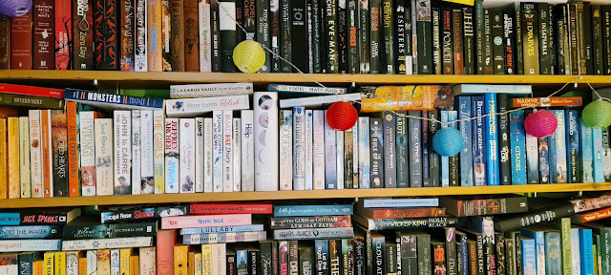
| measured depth of the white book spine located at (265, 140) (cm) | 129 |
| measured depth of the orange book spine located at (73, 149) (cm) | 124 |
| measured depth of the black book spine located at (504, 140) (cm) | 137 |
| measured depth of the spot at (581, 136) (cm) | 139 |
| measured depth of the blue book spine located at (492, 139) (cm) | 136 |
